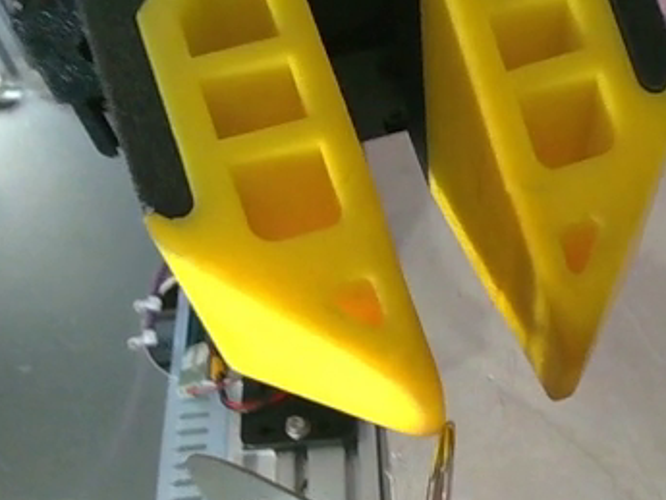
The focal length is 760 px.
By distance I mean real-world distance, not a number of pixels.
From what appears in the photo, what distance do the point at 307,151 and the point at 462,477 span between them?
370mm

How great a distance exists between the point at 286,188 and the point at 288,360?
2.0 centimetres

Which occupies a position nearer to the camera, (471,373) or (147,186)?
(147,186)

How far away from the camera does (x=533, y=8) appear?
0.10 meters

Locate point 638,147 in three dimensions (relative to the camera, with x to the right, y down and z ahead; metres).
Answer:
(0.037, -0.013, 0.090)

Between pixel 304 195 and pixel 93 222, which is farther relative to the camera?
pixel 93 222

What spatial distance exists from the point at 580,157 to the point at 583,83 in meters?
0.01

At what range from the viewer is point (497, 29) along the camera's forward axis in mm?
97

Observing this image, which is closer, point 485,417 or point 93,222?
point 485,417

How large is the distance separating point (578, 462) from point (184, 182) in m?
0.39

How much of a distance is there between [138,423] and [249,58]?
0.41 metres

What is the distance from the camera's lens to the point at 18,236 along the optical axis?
0.59 meters

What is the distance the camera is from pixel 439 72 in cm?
11.5

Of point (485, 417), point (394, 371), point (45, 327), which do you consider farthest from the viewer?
point (45, 327)

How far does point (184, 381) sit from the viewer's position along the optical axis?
48.5cm

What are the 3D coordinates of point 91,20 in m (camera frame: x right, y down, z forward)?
(-0.029, -0.027, 0.097)

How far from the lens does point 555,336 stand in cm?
9.0

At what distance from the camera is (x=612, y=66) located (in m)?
0.09

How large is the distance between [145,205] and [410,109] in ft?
0.24

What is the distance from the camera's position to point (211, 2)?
100 millimetres

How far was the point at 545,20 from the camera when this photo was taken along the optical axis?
0.10m

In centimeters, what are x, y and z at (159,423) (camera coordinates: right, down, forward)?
(-10.6, 10.7, 47.1)

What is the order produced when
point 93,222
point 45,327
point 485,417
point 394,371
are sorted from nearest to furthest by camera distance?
point 394,371 < point 485,417 < point 45,327 < point 93,222
